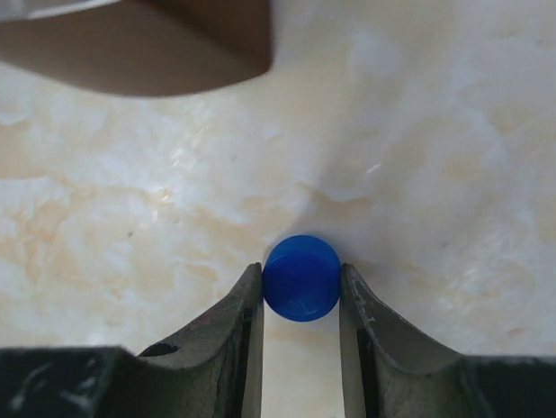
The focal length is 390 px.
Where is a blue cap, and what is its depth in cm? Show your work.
Position in the image: (300, 279)
Edges: (301, 235), (301, 322)
Size in the image = 322 - 235 = 87 px
Actual size: about 3.1 cm
Depth = focal length * actual size / size in the image = 390 * 3.1 / 87 = 13.9 cm
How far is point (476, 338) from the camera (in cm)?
14.7
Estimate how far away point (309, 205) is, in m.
0.149
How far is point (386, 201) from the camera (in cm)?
14.3
